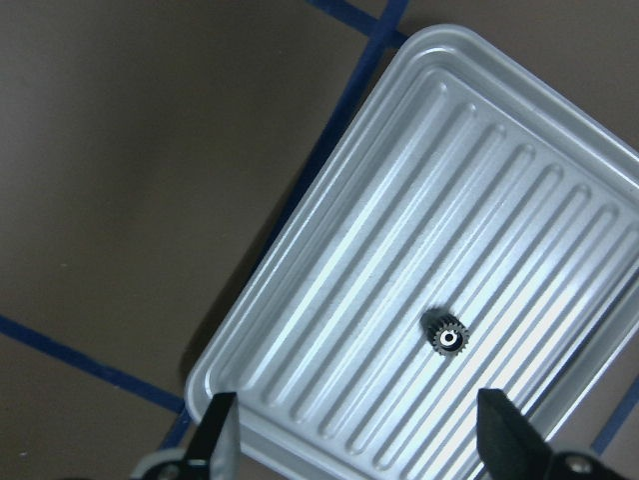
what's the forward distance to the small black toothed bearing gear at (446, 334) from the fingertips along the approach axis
0.103 m

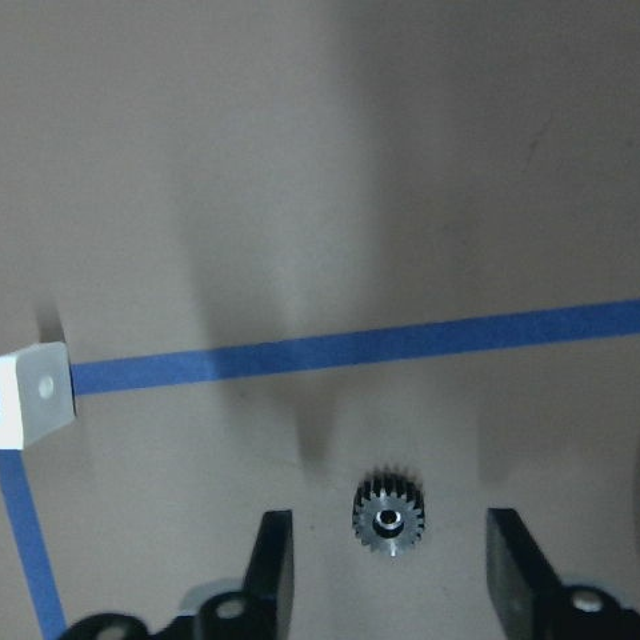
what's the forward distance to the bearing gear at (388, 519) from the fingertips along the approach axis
0.023 m

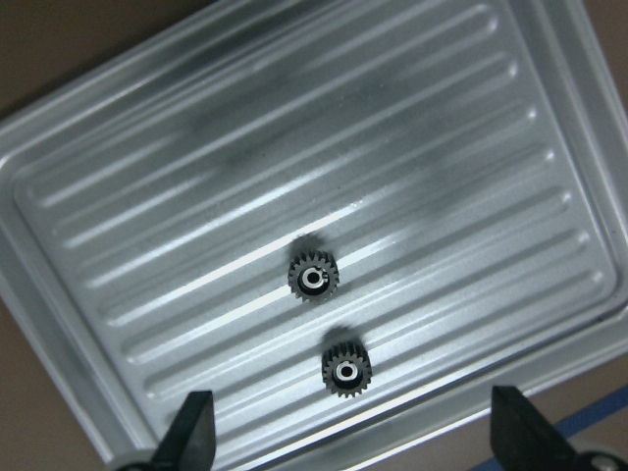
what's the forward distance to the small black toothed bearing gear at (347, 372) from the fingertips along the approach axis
0.043 m

